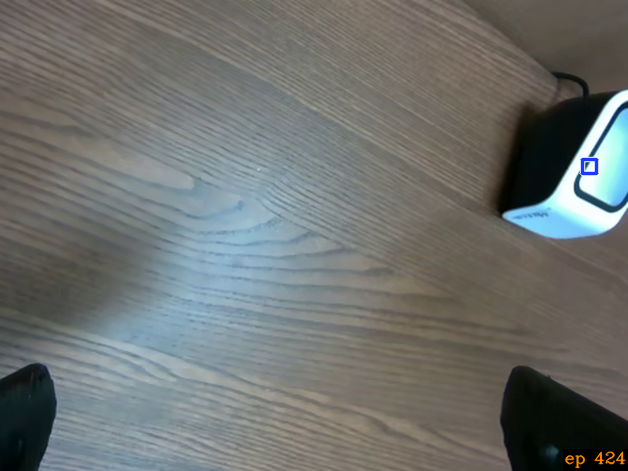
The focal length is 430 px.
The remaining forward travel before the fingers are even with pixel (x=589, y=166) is twenty-seven centimetres.
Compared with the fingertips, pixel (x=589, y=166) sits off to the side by twenty-six centimetres right.
